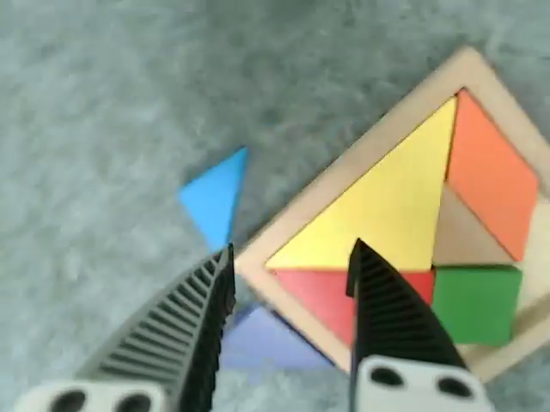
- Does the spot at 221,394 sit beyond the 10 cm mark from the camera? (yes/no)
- Yes.
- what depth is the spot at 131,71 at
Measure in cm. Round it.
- 17 cm or so.
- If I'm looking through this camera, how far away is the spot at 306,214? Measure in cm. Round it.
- Somewhere near 16 cm.
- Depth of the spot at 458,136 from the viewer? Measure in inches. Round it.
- I'd estimate 6 in.
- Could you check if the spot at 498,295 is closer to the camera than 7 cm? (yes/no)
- No.
